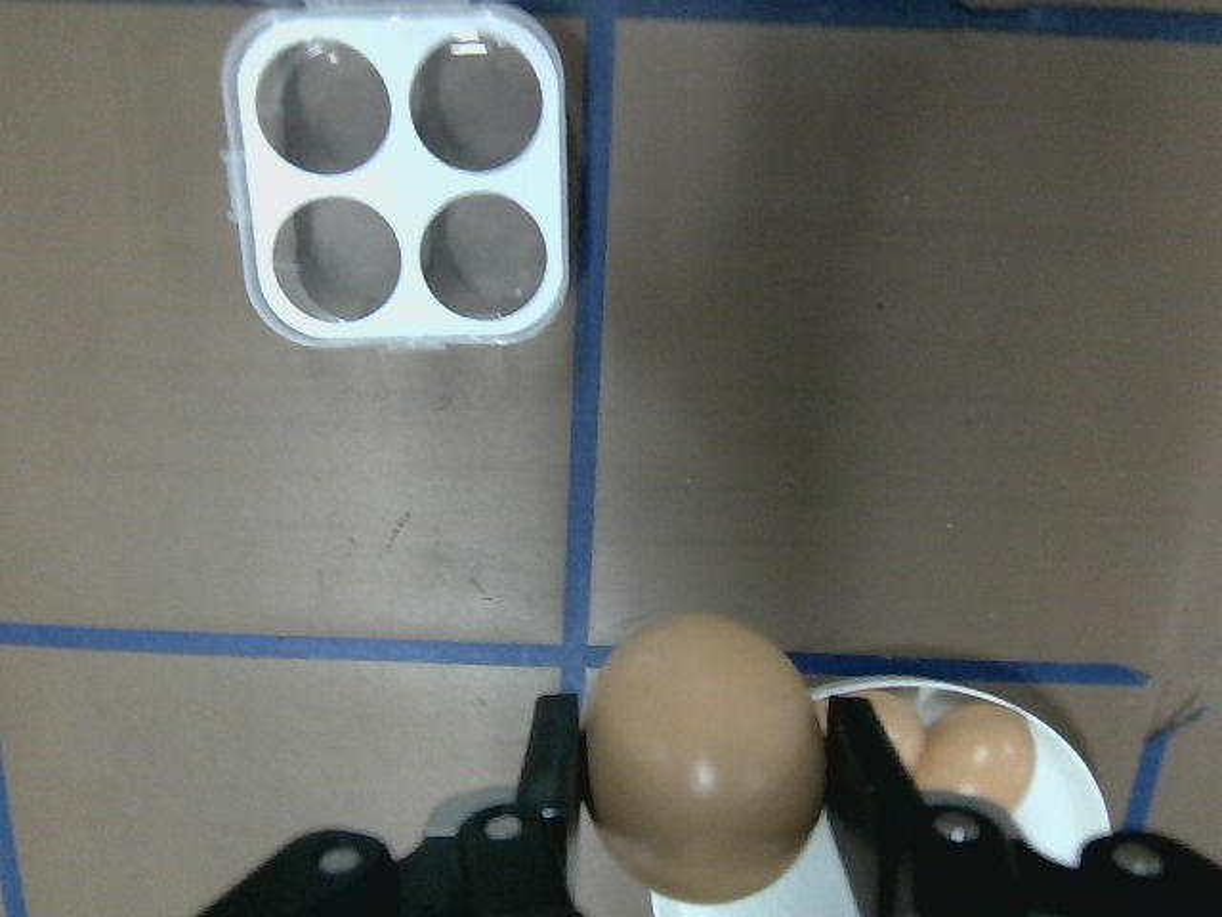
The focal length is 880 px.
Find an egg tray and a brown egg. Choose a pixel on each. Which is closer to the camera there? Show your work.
Egg tray: pixel (396, 153), depth ≈ 26.9 cm
Brown egg: pixel (701, 730), depth ≈ 13.7 cm
Compare the depths: 13.7 < 26.9
Closer to the camera: brown egg
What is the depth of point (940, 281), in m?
0.306
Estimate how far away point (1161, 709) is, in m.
0.350
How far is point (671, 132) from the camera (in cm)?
29.3
